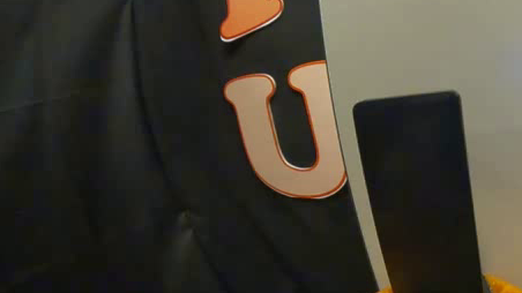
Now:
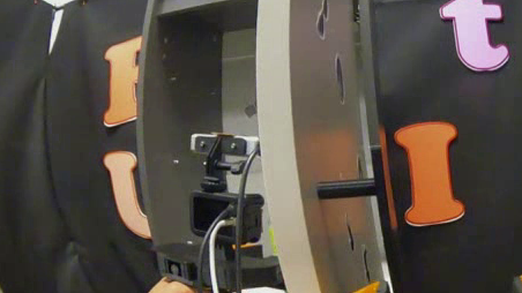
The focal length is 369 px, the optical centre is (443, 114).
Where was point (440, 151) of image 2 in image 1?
out of view
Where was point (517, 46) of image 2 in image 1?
out of view
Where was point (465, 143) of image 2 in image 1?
out of view
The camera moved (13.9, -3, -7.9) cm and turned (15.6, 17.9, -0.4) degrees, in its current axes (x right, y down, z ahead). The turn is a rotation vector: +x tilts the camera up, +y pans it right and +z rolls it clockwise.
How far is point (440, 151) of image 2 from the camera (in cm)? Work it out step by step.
In image 1: out of view, so can't triangulate
Depth: about 73.9 cm
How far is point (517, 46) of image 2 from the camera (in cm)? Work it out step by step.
In image 1: out of view, so can't triangulate
Depth: about 80.0 cm
